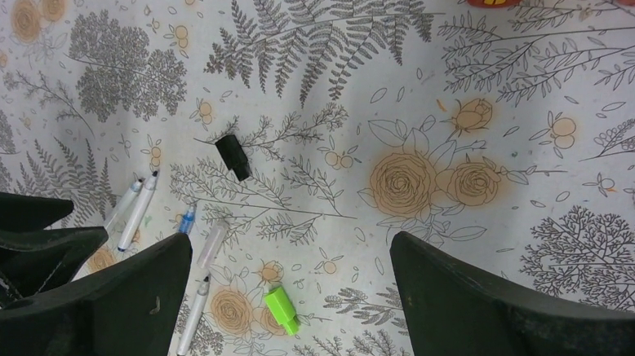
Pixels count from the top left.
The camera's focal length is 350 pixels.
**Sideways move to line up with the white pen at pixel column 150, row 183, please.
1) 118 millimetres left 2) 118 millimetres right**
1

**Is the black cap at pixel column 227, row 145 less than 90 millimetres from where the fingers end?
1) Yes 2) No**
2

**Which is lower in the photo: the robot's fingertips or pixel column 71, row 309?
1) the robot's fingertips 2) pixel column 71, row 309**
2

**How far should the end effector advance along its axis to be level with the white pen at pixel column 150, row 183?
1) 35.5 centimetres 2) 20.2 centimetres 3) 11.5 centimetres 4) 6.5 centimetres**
3

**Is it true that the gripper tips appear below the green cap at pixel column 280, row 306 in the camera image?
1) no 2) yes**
1

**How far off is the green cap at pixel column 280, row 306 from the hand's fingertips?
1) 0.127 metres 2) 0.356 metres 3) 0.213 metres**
1

